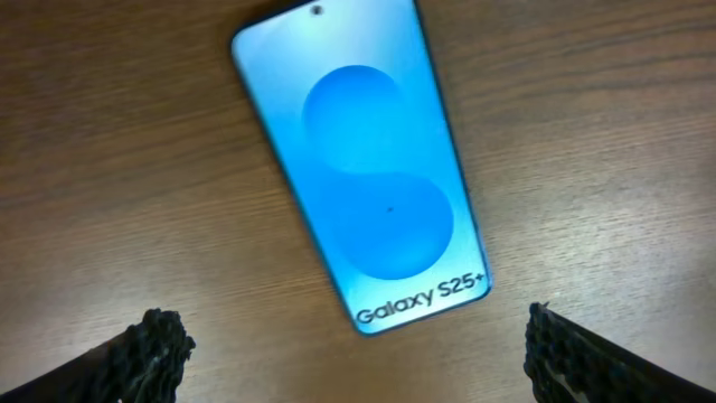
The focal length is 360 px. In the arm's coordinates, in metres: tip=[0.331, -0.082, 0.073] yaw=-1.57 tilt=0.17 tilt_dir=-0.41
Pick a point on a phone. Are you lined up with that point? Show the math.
Phone: pixel (333, 63)
Spot straight below the gripper: (344, 225)
Gap right in the picture: about -0.005 m
Gap up in the picture: about 0.071 m
Picture right, in the arm's axes = (cos(yaw), sin(yaw)) = (cos(-1.57), sin(-1.57)) = (0.001, -1.000)
Picture up, in the arm's axes = (-sin(yaw), cos(yaw)) = (1.000, 0.001)
Move = gap right * picture right + gap up * picture up = -0.005 * (0.001, -1.000) + 0.071 * (1.000, 0.001) = (0.071, 0.005) m
Target = tip + move = (0.331, -0.082) + (0.071, 0.005) = (0.402, -0.077) m
Distance to move = sqrt(0.071^2 + 0.005^2) = 0.071 m
Lined up (within 0.02 m)? 0.071 >= 0.02, so no
